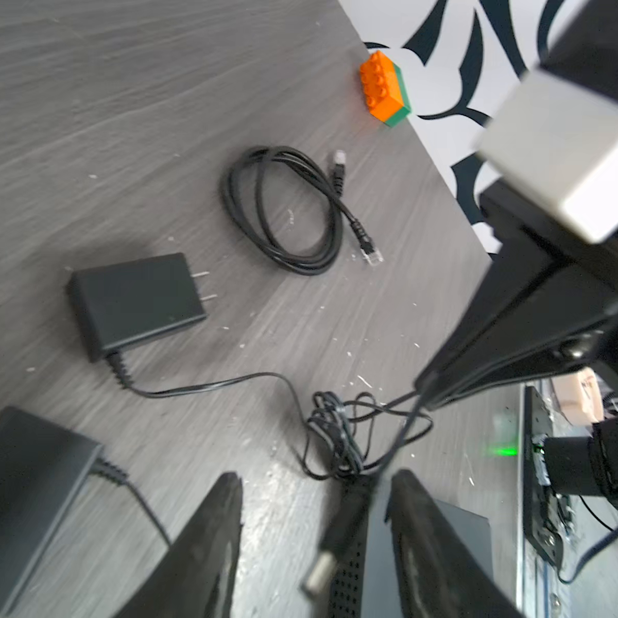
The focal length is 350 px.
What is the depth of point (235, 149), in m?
0.257
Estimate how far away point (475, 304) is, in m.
0.149
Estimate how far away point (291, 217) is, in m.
0.278
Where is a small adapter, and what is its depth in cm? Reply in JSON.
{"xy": [135, 301], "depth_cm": 15.4}
